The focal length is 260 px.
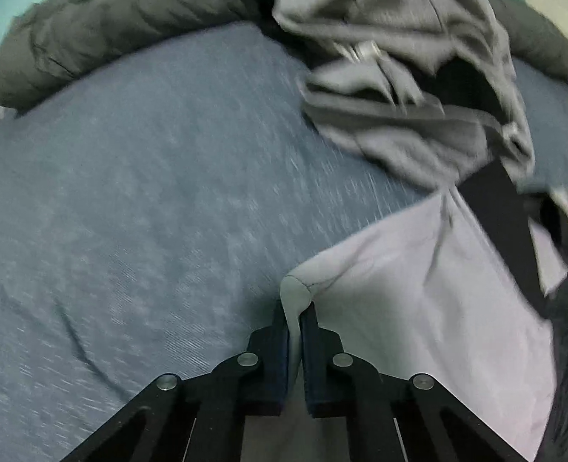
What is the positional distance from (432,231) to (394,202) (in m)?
0.043

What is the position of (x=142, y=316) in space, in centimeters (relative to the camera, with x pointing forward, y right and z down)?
(14.6, -9.2, 5.5)

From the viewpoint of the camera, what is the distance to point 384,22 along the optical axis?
0.194m

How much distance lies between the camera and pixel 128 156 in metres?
0.215

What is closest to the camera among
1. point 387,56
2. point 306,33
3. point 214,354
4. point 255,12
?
point 214,354

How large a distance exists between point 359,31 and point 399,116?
125 millimetres

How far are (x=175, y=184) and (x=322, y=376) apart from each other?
176 mm

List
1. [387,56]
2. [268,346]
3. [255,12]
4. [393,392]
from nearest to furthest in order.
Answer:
[393,392], [268,346], [387,56], [255,12]

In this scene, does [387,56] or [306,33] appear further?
[306,33]

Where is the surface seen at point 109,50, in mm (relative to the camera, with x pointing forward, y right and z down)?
(312, -324, -334)

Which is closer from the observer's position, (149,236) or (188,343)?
(188,343)

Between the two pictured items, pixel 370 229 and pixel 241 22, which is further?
pixel 241 22

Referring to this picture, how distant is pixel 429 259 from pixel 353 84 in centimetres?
15.0

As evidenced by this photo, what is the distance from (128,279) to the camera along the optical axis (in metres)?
0.158

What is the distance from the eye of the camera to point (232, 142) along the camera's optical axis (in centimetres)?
21.2

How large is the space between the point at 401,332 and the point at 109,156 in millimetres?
291

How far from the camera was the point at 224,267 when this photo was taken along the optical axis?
162mm

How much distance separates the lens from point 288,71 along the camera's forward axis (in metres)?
0.266

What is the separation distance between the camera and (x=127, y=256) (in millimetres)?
166

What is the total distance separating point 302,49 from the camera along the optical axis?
0.278 meters

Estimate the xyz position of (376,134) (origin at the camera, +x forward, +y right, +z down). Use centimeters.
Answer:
(18.7, 7.2, -7.6)

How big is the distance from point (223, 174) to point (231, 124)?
60mm

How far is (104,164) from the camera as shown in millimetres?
213
